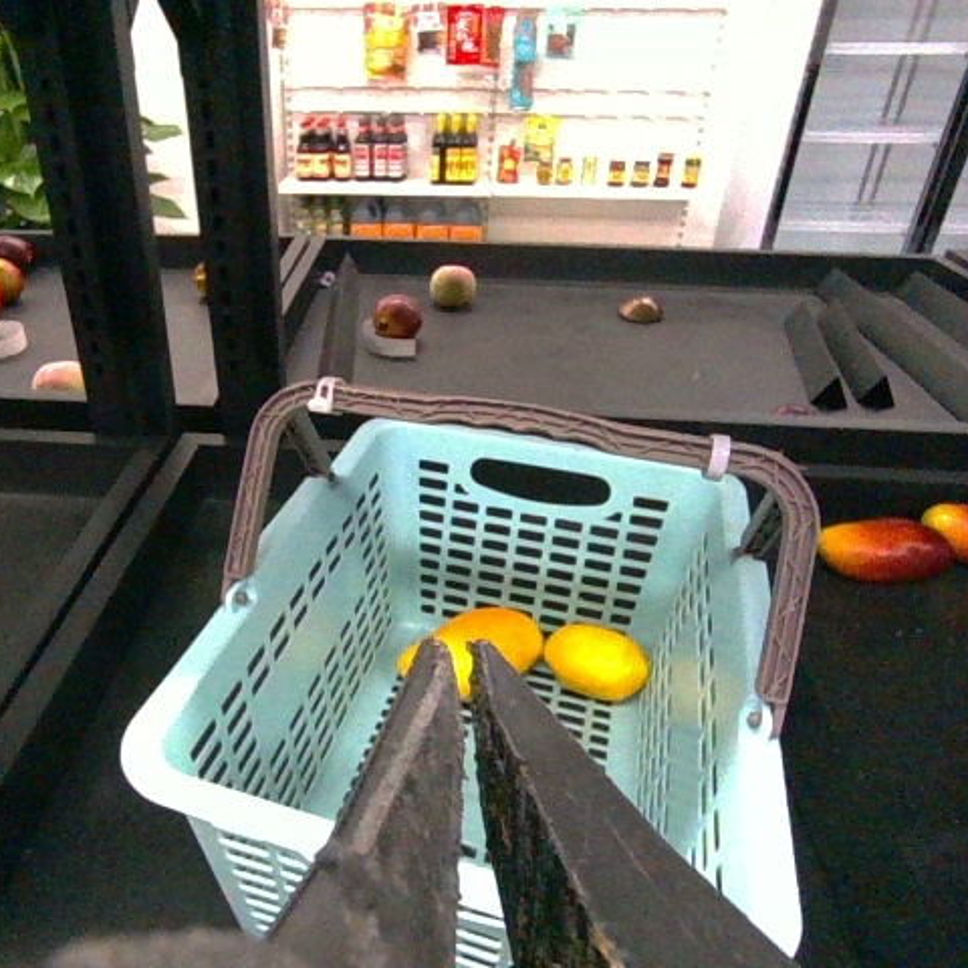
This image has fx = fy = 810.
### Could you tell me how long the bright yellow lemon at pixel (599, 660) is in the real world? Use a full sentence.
The overall length of the bright yellow lemon at pixel (599, 660) works out to 8.2 centimetres.

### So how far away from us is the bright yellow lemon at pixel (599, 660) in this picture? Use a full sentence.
The bright yellow lemon at pixel (599, 660) has a depth from the camera of 61.9 centimetres.

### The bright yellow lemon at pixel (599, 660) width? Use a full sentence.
The bright yellow lemon at pixel (599, 660) has a width of 5.5 centimetres.

